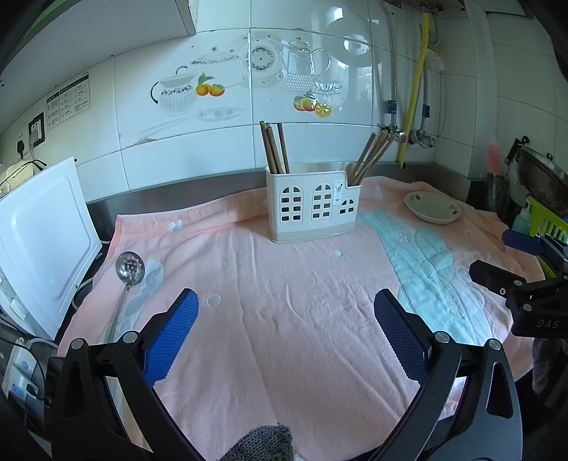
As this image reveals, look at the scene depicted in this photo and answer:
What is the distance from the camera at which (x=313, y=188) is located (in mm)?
398

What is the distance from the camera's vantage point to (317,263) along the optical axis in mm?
385

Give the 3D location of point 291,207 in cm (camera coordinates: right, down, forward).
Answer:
(0.9, -4.0, 41.1)

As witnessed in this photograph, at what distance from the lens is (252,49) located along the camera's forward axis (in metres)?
0.365

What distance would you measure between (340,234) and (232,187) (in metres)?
0.268

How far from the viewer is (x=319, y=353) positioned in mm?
236

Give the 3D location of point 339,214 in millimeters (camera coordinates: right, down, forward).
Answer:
(112, -31, 446)

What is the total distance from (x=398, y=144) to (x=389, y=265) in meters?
0.429

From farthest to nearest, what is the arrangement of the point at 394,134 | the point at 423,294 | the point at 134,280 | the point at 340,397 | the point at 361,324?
the point at 394,134 → the point at 134,280 → the point at 423,294 → the point at 361,324 → the point at 340,397

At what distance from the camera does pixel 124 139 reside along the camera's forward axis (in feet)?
1.237

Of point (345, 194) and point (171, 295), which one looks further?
point (345, 194)

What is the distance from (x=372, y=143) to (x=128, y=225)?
0.577 meters

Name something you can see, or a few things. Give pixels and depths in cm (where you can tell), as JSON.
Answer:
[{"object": "pan", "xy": [543, 181]}, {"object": "small white dish", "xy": [433, 207], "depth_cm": 55.1}, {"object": "white utensil holder", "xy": [312, 209], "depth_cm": 42.1}, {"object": "pink towel", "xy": [284, 301], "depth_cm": 31.0}, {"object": "metal slotted spoon", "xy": [129, 270], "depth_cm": 32.3}, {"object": "white appliance", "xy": [39, 241]}]

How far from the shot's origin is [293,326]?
27.1 cm

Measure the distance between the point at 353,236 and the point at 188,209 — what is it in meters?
0.383

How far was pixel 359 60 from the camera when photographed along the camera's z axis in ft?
1.407

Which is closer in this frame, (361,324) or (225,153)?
(361,324)

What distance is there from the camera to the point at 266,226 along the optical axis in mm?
498
